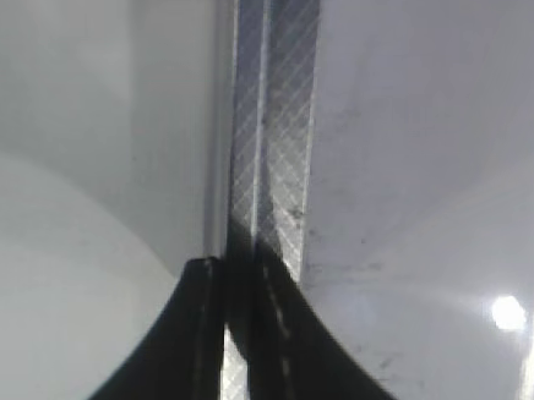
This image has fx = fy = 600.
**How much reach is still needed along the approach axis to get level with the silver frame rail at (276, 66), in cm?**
1.2

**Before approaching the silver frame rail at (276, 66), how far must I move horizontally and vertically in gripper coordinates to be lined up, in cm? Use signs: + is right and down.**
0.7, -4.9

